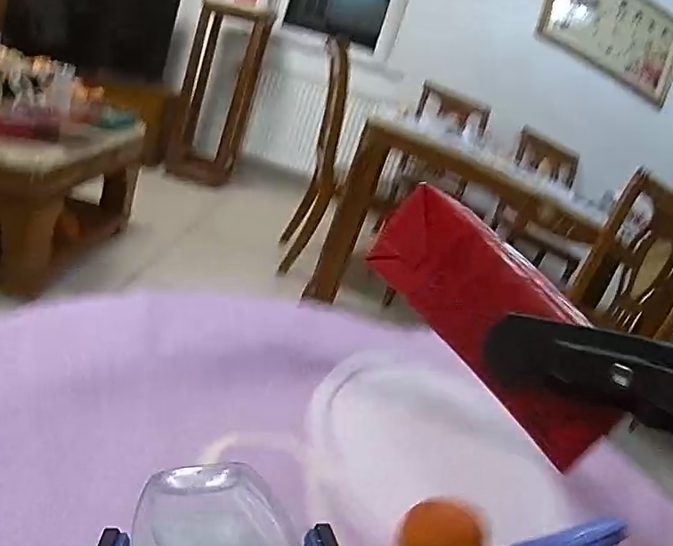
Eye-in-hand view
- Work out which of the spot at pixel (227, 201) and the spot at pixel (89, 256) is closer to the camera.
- the spot at pixel (89, 256)
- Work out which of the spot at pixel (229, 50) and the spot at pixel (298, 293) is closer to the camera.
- the spot at pixel (298, 293)
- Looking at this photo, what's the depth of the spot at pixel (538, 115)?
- roughly 3.62 m
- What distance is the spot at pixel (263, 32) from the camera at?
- roughly 3.22 m
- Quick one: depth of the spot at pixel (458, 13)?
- roughly 3.47 m
